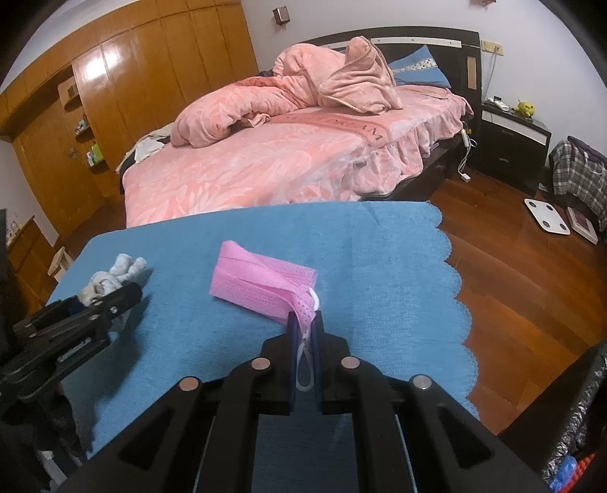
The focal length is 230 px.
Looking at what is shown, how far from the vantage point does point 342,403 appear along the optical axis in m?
0.06

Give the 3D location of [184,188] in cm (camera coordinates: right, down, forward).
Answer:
(-27.2, -16.2, 46.8)

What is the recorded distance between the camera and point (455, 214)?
921mm

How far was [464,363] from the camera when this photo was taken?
0.11 metres

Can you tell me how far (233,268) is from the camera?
13.7 centimetres

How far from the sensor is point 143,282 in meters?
0.20

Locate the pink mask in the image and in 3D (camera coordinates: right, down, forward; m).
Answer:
[262, 283], at (-0.023, 0.014, 0.129)

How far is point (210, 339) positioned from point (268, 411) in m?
0.10

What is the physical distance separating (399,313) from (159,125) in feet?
10.21

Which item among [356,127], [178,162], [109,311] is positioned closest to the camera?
[109,311]

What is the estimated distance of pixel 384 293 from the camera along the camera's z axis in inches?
5.81

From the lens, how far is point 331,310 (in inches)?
5.77

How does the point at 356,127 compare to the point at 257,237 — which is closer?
the point at 257,237

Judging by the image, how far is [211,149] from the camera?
66.3cm

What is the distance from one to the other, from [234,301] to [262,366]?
0.08m

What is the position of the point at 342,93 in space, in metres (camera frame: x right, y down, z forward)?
(0.133, -0.571, 0.646)

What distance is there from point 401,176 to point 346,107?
1.214 ft

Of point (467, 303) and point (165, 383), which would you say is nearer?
point (165, 383)
